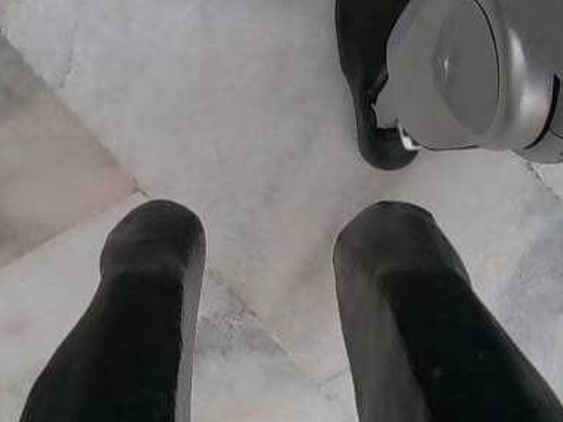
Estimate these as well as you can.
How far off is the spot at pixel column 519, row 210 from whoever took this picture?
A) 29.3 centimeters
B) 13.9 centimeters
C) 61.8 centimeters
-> C
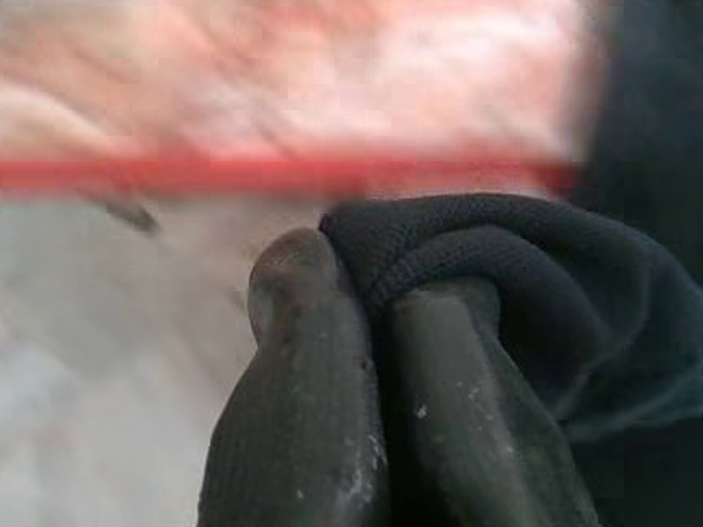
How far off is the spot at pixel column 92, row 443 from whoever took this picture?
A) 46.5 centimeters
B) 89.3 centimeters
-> B
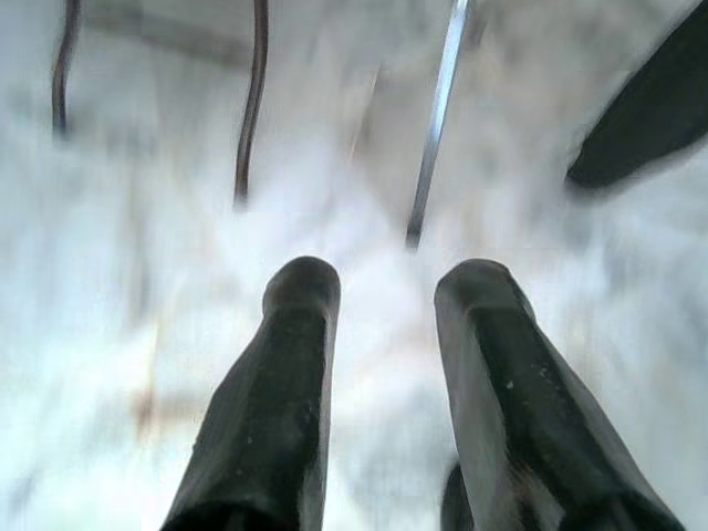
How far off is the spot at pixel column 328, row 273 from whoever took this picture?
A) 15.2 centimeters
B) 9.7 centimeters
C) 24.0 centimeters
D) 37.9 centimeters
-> B
